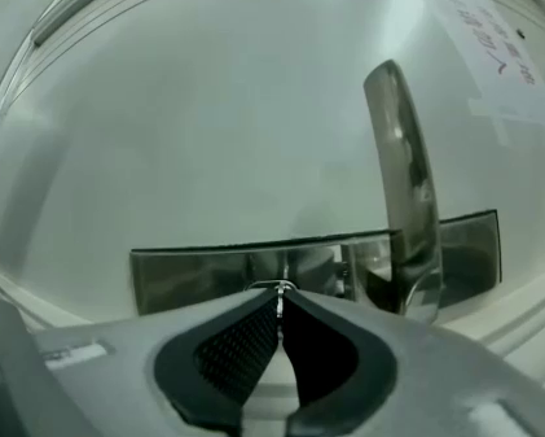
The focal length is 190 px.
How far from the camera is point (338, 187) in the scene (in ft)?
0.450

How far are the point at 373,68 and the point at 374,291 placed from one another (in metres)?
0.187

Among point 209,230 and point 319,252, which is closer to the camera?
point 319,252

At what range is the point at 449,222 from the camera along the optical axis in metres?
0.120

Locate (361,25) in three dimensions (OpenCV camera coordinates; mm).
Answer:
(96, -206, 137)

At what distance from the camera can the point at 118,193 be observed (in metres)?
0.165

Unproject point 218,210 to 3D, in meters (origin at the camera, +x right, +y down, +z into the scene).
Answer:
(-0.042, -0.005, 0.150)

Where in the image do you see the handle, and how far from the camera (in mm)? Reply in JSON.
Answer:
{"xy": [404, 180], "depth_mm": 75}

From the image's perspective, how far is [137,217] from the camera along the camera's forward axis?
0.526 feet

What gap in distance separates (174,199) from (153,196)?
0.023 meters

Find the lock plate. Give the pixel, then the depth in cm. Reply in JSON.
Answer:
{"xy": [203, 271], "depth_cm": 14.0}

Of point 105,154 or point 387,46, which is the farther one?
point 105,154

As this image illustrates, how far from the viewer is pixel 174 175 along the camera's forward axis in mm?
157

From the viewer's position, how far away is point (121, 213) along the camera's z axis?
164 millimetres

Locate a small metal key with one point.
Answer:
[281, 288]

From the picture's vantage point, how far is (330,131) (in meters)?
0.139

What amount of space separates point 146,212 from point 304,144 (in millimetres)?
148

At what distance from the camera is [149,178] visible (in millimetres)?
161

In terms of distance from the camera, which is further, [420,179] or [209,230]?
[209,230]

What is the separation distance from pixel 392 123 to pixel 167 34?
0.968ft
